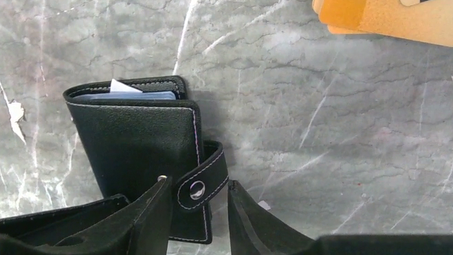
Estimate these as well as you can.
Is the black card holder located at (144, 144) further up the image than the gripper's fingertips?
Yes.

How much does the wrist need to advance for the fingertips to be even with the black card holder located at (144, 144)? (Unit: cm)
2.3 cm.

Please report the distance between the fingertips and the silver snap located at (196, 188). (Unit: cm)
0.3 cm.

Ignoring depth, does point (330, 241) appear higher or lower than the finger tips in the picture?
Lower.

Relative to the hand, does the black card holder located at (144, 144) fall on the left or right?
Left.

